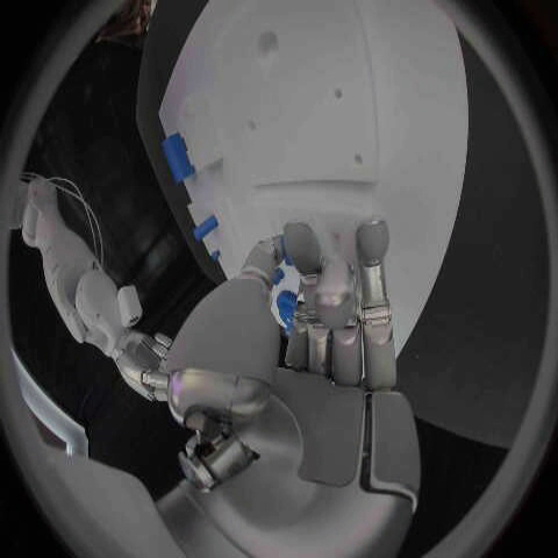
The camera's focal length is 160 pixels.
<question>Is the spot at 394,244 farther from the camera than the spot at 150,313, or is it the other way around?</question>
<answer>The spot at 150,313</answer>
<question>How far is the spot at 273,185 from where the picture was taken? [m]</question>
<answer>0.131 metres</answer>
<question>What's the distance from my viewpoint to the spot at 373,212? [m]</question>
<answer>0.091 metres</answer>
<question>Looking at this photo, is the spot at 248,214 or the spot at 329,210 farther from where the picture was taken?</question>
<answer>The spot at 248,214</answer>
<question>How far is the spot at 242,104 from where the picture was taken? [m]</question>
<answer>0.094 metres</answer>
<question>how far between the spot at 373,212 and the spot at 273,185
[m]</question>
<answer>0.084 metres</answer>
<question>Distance from the spot at 150,313 to the spot at 394,244? [m]</question>
<answer>1.688 metres</answer>
